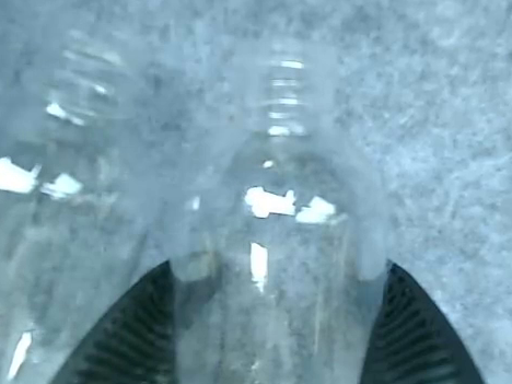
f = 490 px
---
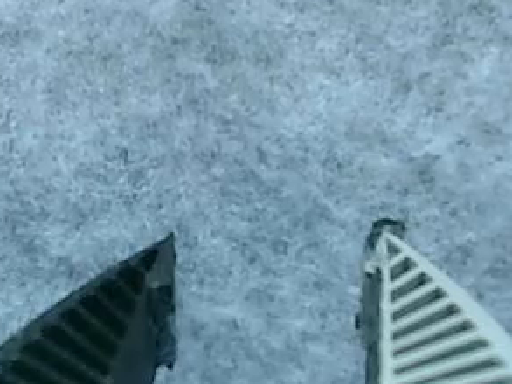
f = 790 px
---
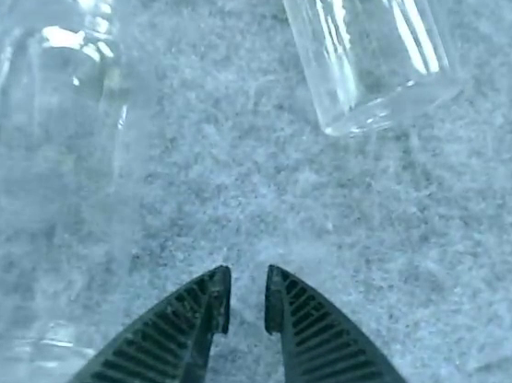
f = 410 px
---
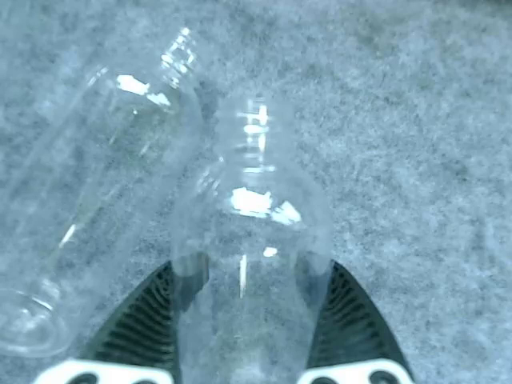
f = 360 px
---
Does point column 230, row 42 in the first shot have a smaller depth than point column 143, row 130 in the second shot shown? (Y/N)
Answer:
Y.
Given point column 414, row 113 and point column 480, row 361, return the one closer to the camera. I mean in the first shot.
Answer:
Point column 414, row 113.
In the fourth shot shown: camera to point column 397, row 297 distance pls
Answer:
Roughly 14.1 centimetres.
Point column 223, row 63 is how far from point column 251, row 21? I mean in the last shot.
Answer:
Roughly 2.1 centimetres.
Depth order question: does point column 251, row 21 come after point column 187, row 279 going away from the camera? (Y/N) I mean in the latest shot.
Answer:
Y.
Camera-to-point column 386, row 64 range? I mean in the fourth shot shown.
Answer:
Roughly 14.9 centimetres.
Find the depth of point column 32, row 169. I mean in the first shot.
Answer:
Roughly 11.7 centimetres.
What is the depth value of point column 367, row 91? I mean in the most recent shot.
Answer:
Roughly 14.7 centimetres.
